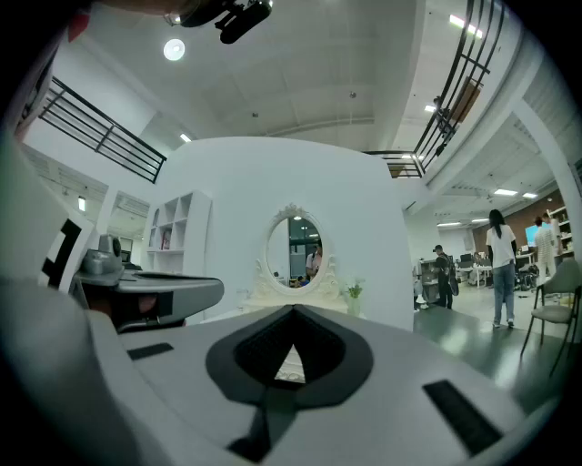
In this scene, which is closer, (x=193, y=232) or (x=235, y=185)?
(x=193, y=232)

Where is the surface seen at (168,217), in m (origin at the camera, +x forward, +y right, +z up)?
(1.423, -1.613, 0.229)

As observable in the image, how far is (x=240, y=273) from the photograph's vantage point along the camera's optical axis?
1122mm

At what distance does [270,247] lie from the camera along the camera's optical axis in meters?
1.122

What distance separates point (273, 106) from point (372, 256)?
483.4 cm

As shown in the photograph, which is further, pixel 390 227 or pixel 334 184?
pixel 334 184

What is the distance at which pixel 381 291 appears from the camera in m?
0.832

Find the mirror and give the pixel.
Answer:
(296, 251)

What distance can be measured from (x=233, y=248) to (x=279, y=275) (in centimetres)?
50.5

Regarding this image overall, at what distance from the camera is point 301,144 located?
1.325 m

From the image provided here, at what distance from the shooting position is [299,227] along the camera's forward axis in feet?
3.653

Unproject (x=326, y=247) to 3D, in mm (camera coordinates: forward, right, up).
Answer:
(959, 235, -89)

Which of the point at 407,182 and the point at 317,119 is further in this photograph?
the point at 317,119

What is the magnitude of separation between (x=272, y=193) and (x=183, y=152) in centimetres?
237.6

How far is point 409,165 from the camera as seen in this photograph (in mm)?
2563

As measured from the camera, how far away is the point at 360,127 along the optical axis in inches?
146.96

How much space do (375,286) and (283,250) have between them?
0.742 metres

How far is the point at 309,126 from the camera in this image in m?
3.974
